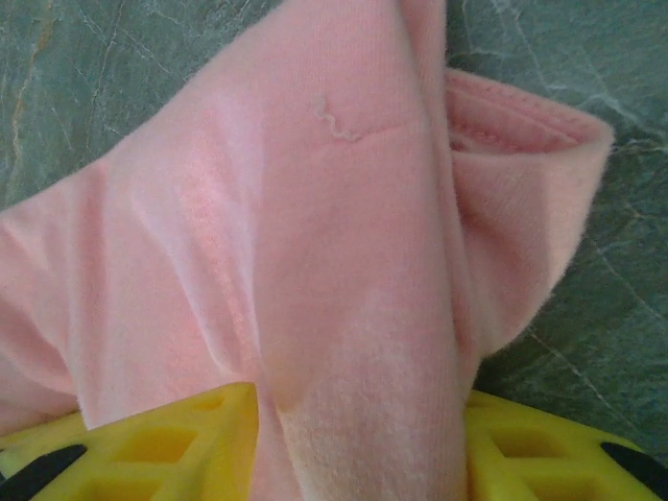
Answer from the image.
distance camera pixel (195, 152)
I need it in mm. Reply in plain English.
Approximately 108 mm.
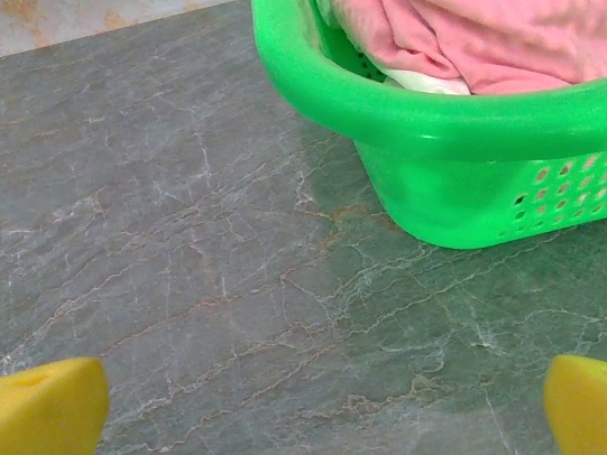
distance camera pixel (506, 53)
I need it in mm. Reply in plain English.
Approximately 188 mm.
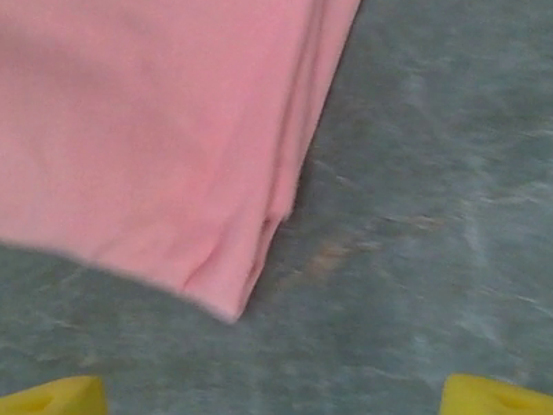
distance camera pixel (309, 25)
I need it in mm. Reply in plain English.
Approximately 235 mm.
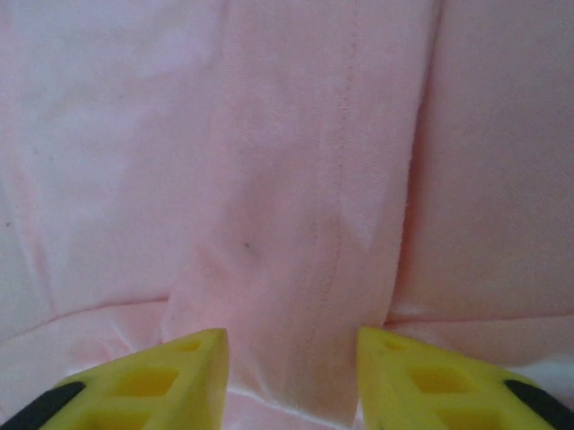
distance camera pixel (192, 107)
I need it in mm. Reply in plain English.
Approximately 121 mm.
